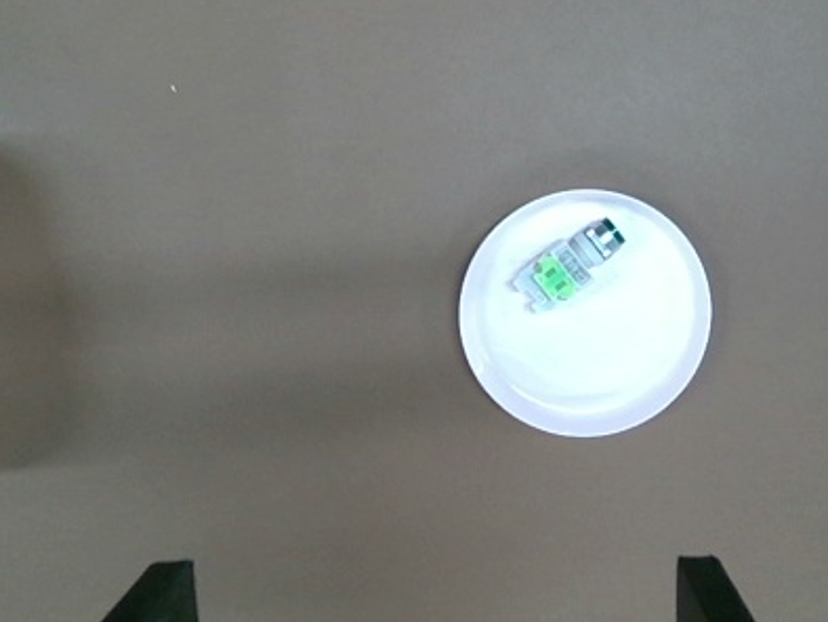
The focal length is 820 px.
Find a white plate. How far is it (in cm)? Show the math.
Location: (585, 368)
Endpoints: (474, 369), (696, 258)
Size in pixels = √((696 − 474)² + (369 − 258)²) = 248 px
True size ≈ 18.2 cm
Distance = focal length × true size ÷ size in pixels = 820 × 18.2 ÷ 248 = 60.2 cm
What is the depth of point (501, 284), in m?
0.608
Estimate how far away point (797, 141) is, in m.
0.593
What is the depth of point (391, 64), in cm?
59.1
